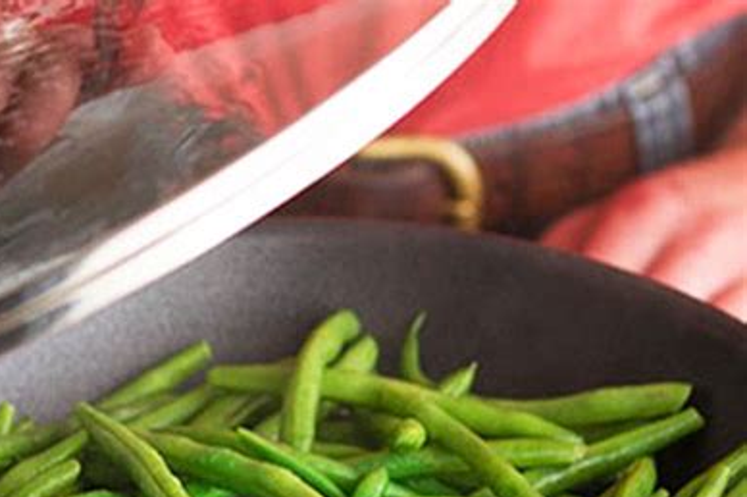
Tell me how far into the scene the spot at pixel [322, 388] sits, measured from the camera. In centimetres, please.
86.6
How far from the camera would you say the green bean located at [393, 399] is (centimetres)?
84.8
How distant is the green bean located at [393, 399] from the spot at pixel [322, 388] (centimetres)?
2.8
I need the actual distance from the spot at pixel [193, 405] to the spot at pixel [468, 330], not the on-screen one. In centimetres, please.
9.5
Range to the spot at pixel [468, 330] (centimetres)?
91.0
What is the distance between the camera and the spot at pixel [193, 405] (centimetres)?
87.7
Range to the spot at pixel [343, 287] (centimetres)?
92.0
